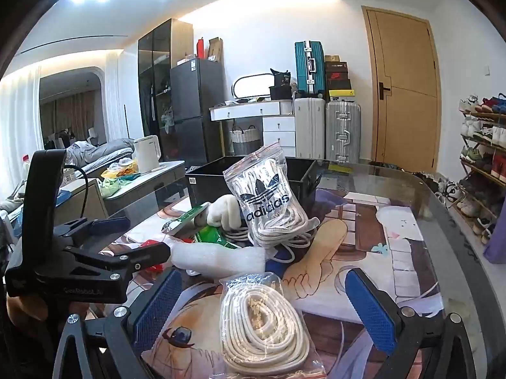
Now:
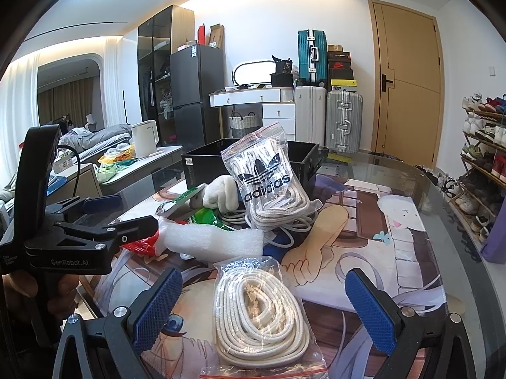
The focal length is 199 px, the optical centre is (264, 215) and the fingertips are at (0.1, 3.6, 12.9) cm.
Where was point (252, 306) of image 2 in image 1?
[255, 318]
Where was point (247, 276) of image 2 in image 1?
[250, 291]
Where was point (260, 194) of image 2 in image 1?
[261, 213]
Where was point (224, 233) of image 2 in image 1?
[229, 251]
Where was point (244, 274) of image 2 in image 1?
[247, 289]
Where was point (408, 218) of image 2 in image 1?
[406, 229]
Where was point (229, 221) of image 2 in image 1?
[233, 238]
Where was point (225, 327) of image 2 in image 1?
[230, 338]
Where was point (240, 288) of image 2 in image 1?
[244, 302]
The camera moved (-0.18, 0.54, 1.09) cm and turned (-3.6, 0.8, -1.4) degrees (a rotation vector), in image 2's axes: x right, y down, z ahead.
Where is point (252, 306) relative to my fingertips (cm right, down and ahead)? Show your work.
Match in image 1: (255, 318)
Lens distortion: too large to triangulate
Depth by eye: about 12.4 cm
Right of the camera: about -0.8 cm
Down from the camera: about 6.2 cm
From the fingertips = (right, down, depth) - fingertips = (-0.8, 6.2, 12.4) - (0.1, 3.6, 12.9) = (-0.9, 2.6, -0.5) cm
Between the fingers? no
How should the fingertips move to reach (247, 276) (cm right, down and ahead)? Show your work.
Match in image 1: (250, 291)
Lens distortion: small
With the camera's turn undone = (250, 291) rotated by (3.6, -0.8, 1.4) degrees = (246, 277)
Shift in x = 246 - 247 = -1 px, too small to triangulate
Depth by eye: about 14.0 cm
Right of the camera: about -1.3 cm
Down from the camera: about 4.5 cm
From the fingertips = (right, down, depth) - fingertips = (-1.3, 4.5, 14.0) - (0.1, 3.6, 12.9) = (-1.4, 0.9, 1.1) cm
Between the fingers? maybe
